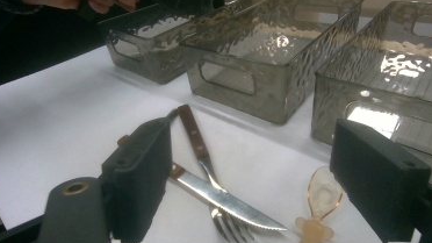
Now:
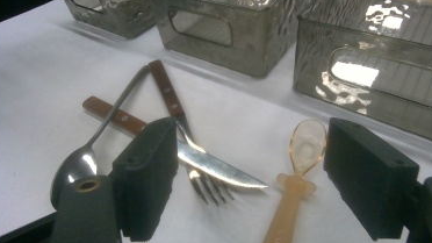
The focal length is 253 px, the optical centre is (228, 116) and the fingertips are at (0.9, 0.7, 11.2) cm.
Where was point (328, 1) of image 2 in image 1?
[343, 58]
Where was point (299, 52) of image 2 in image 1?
[316, 103]
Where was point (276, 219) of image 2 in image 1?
out of view
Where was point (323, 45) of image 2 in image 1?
[338, 98]
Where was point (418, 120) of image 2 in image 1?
out of view
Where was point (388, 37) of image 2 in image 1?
[399, 94]
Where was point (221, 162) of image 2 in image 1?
[242, 202]
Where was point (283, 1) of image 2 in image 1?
[302, 57]
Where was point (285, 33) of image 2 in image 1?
[303, 84]
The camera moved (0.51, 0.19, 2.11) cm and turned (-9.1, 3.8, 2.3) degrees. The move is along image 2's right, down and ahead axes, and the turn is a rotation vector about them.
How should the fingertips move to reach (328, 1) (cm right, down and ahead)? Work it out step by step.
In image 1: (343, 58)
Lens distortion: small
With the camera's turn undone = (343, 58) rotated by (9.1, -3.8, -2.3) degrees = (325, 12)
Shift in y = 12 − 1 = 11 px
Pixels from centre = 12 − 116 = -104 px
Depth = (focal length × move down − pixels from centre × move ahead) / shift = (253 × 0.19 − (-104) × 2.11) / 11 = (48.07 − (-219.44)) / 11 = 267.51 / 11 = 24.3 cm
Right of the camera = (x − centre x) × depth / focal length = (328 − 228) × 24.3 / 253 = 9.6 cm
Down from the camera = (y − centre y) × depth / focal length = (1 − 116) × 24.3 / 253 = -11.0 cm
Offset = (right, down, depth) − fingertips = (9.6, -11.0, 24.3) − (0.9, 0.7, 11.2) = (8.7, -11.7, 13.1) cm
Is that point where the fingertips would close? no
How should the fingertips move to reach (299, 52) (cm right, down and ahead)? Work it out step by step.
In image 1: (316, 103)
Lens distortion: small
With the camera's turn undone = (316, 103) rotated by (9.1, -3.8, -2.3) degrees = (298, 59)
Shift in y = 59 − 52 = 7 px, too small to triangulate
Estimated depth ≈ 22.1 cm
Right of the camera = (x − centre x) × depth / focal length = (299 − 228) × 22.1 / 253 = 6.2 cm
Down from the camera = (y − centre y) × depth / focal length = (52 − 116) × 22.1 / 253 = -5.6 cm
Offset = (right, down, depth) − fingertips = (6.2, -5.6, 22.1) − (0.9, 0.7, 11.2) = (5.3, -6.3, 10.9) cm
Is that point where the fingertips would close? no
